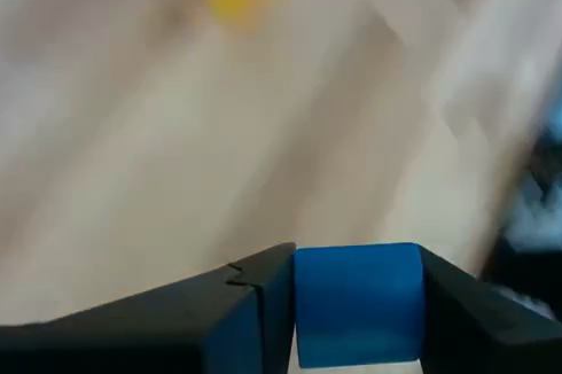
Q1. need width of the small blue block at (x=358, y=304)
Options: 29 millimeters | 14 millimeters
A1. 29 millimeters

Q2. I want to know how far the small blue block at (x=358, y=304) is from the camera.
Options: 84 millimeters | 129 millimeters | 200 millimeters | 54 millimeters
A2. 84 millimeters

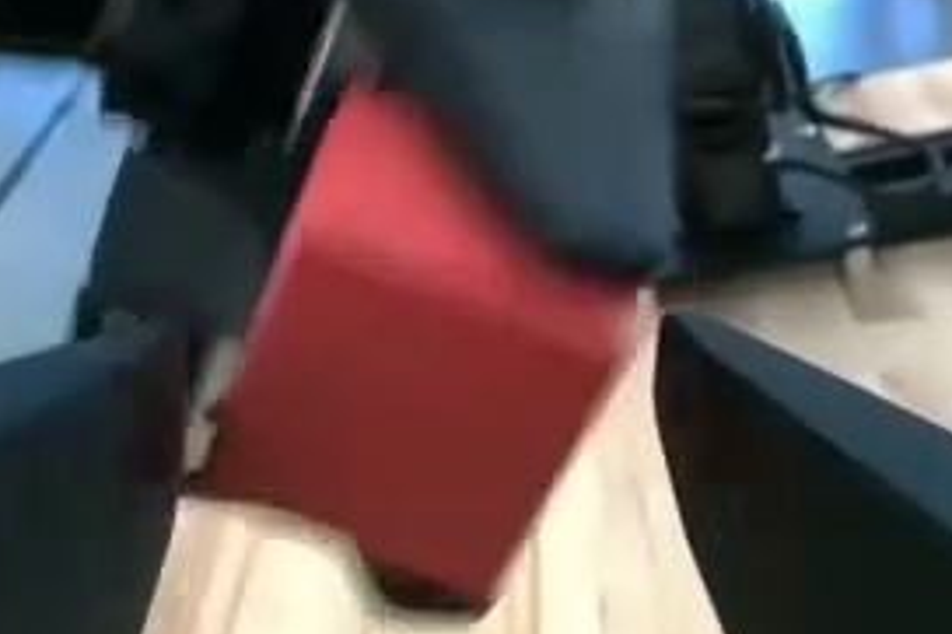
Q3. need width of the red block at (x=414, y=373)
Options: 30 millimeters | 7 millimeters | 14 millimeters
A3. 30 millimeters

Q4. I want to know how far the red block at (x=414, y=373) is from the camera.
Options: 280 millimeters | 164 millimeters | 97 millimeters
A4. 97 millimeters

